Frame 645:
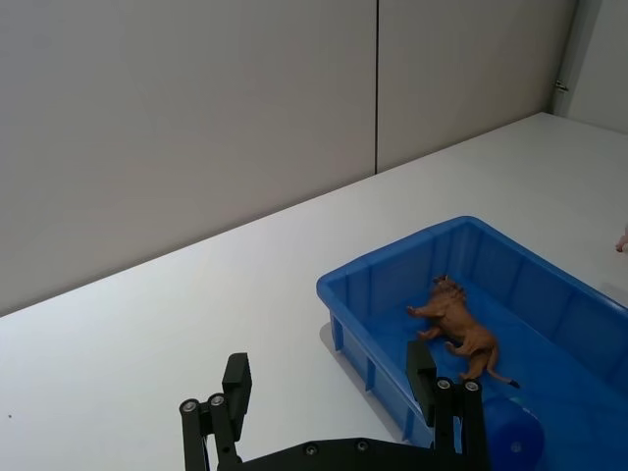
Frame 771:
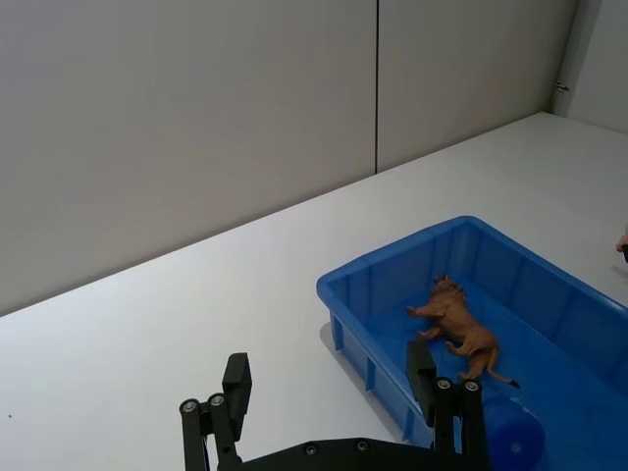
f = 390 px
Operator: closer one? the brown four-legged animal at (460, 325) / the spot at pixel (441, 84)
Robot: the brown four-legged animal at (460, 325)
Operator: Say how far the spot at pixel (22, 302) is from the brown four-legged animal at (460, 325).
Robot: 17.9 in
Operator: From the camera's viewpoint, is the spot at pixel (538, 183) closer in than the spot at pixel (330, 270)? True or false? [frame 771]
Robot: false
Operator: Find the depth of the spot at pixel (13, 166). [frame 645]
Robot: 14.2 in
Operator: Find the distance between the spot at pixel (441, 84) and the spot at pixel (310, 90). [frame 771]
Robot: 9.4 in
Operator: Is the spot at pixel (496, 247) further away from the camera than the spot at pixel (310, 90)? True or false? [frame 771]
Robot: false
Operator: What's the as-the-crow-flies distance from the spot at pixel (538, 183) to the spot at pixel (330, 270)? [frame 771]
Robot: 13.7 in
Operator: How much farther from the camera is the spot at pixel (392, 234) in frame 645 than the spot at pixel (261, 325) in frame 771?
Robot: 4.2 in
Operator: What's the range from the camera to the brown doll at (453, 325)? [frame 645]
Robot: 13.0 in
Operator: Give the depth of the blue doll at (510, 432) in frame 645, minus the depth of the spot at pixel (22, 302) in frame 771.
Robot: -7.1 in
